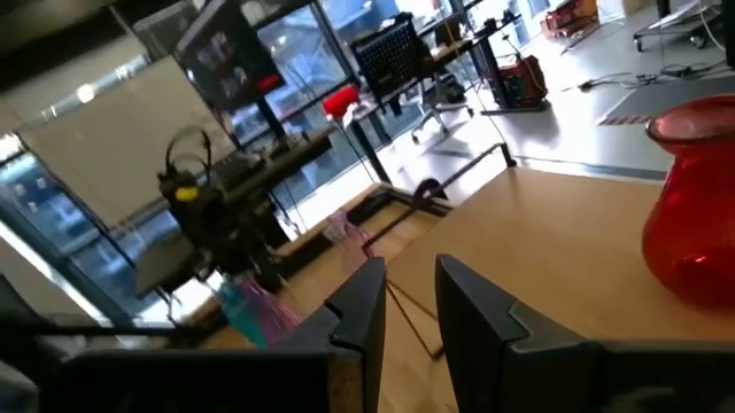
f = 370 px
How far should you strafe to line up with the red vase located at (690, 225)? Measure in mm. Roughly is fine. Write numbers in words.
one hundred forty-nine millimetres right
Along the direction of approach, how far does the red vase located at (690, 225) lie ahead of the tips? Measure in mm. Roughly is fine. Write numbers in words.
seventy-seven millimetres
